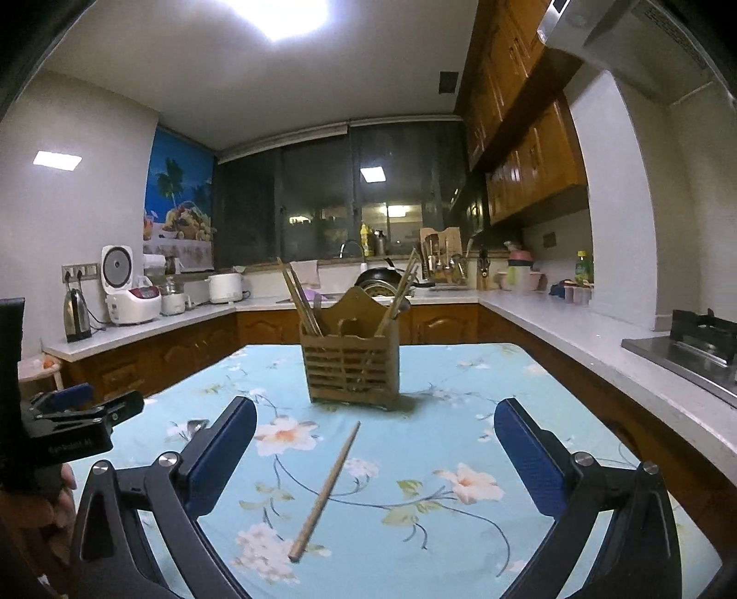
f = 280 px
[request] distance camera the point at column 154, row 315
In meters, please. Roughly is fine.
[reply] 1.14
[request] Is the point at column 260, row 231 at less than 5 m from the camera? Answer yes or no.
[reply] yes
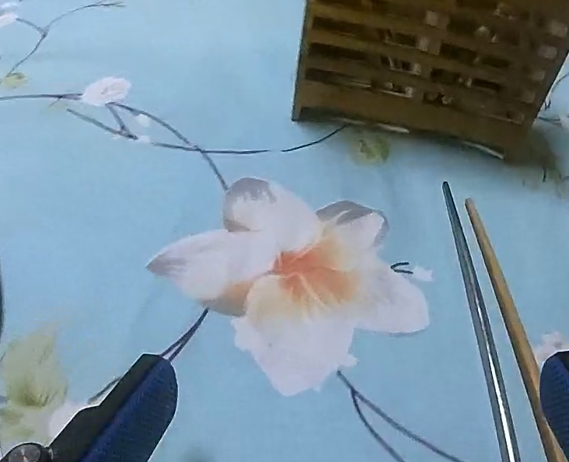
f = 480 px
[request] distance camera the point at column 409, row 59
In meters, please. Roughly is fine.
[reply] 0.23
[request] Is the point at column 338, row 426 at less than 0.08 m from the camera? Answer yes or no.
[reply] no
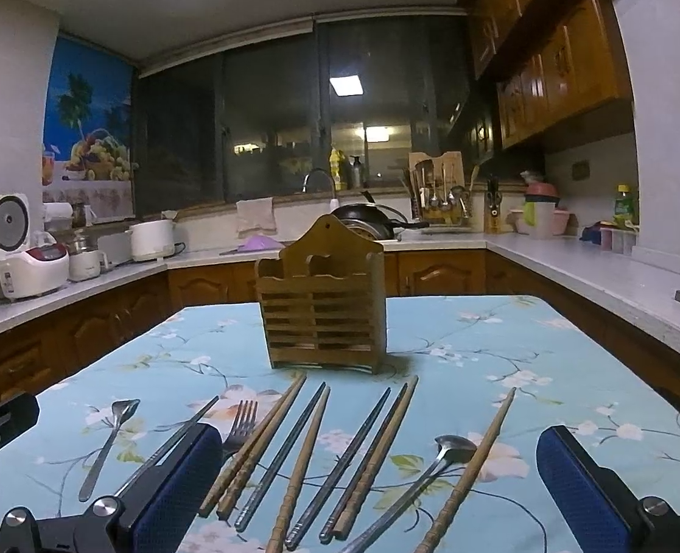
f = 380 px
[request] distance camera the point at column 81, row 313
In meters, please. Roughly is fine.
[reply] 1.09
[request] Is the point at column 176, row 516 at less than 0.05 m from the camera? Answer yes or no.
[reply] no
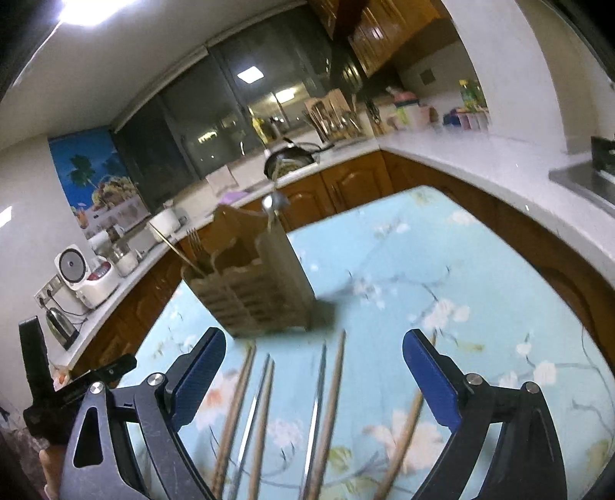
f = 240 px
[request] distance camera the point at column 442, row 309
In meters, please. Roughly is fine.
[reply] 0.23
[request] Is the point at column 177, row 264 at less than 0.8 m from the camera? Answer yes or no.
[reply] no
